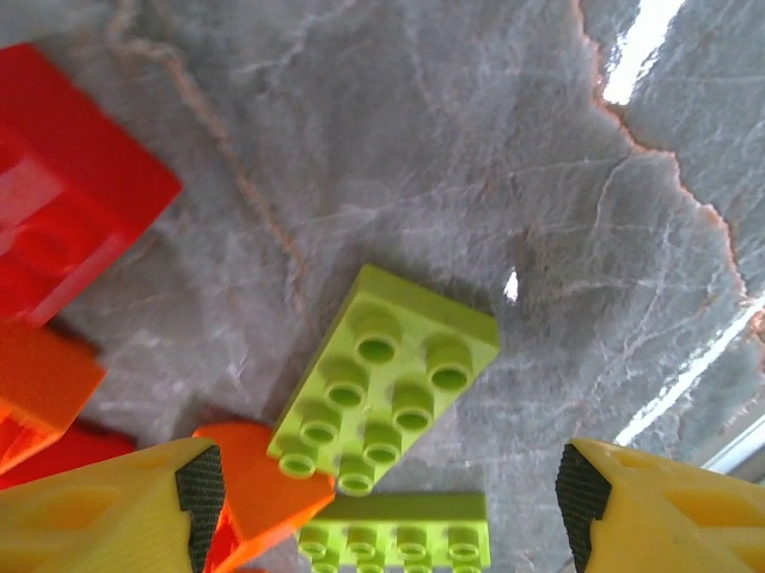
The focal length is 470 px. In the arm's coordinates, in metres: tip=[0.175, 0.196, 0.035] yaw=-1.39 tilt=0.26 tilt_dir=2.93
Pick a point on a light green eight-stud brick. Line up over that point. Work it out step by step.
Light green eight-stud brick: pixel (383, 382)
Where the gripper would land: (394, 408)
Offset right in the picture ≈ -0.002 m
Offset up in the picture ≈ 0.004 m
Picture right, in the arm's axes = (cos(yaw), sin(yaw)) = (cos(-1.39), sin(-1.39)) = (0.180, -0.984)
Picture up, in the arm's axes = (-sin(yaw), cos(yaw)) = (0.984, 0.180)
Move = offset right × picture right + offset up × picture up = -0.002 × (0.180, -0.984) + 0.004 × (0.984, 0.180) = (0.004, 0.003) m
New position = tip + move = (0.175, 0.196) + (0.004, 0.003) = (0.179, 0.199) m
Distance to move = √(0.004² + 0.003²) = 0.005 m
Lined up before the move (within 0.02 m)? 0.005 < 0.02, so yes
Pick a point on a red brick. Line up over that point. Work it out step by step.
Red brick: pixel (60, 179)
Where the gripper would land: (394, 408)
Offset right in the picture ≈ -0.049 m
Offset up in the picture ≈ 0.055 m
Picture right, in the arm's axes = (cos(yaw), sin(yaw)) = (cos(-1.39), sin(-1.39)) = (0.180, -0.984)
Picture up, in the arm's axes = (-sin(yaw), cos(yaw)) = (0.984, 0.180)
Move = offset right × picture right + offset up × picture up = -0.049 × (0.180, -0.984) + 0.055 × (0.984, 0.180) = (0.045, 0.058) m
New position = tip + move = (0.175, 0.196) + (0.045, 0.058) = (0.220, 0.254) m
Distance to move = √(0.045² + 0.058²) = 0.073 m
Lined up before the move (within 0.02 m)? 0.073 ≥ 0.02, so no
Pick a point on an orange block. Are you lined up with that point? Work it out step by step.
Orange block: pixel (36, 388)
Where the gripper would land: (394, 408)
Offset right in the picture ≈ -0.078 m
Offset up in the picture ≈ 0.004 m
Picture right, in the arm's axes = (cos(yaw), sin(yaw)) = (cos(-1.39), sin(-1.39)) = (0.180, -0.984)
Picture up, in the arm's axes = (-sin(yaw), cos(yaw)) = (0.984, 0.180)
Move = offset right × picture right + offset up × picture up = -0.078 × (0.180, -0.984) + 0.004 × (0.984, 0.180) = (-0.010, 0.077) m
New position = tip + move = (0.175, 0.196) + (-0.010, 0.077) = (0.165, 0.273) m
Distance to move = √((-0.010)² + 0.077²) = 0.078 m
Lined up (within 0.02 m)? 0.078 ≥ 0.02, so no
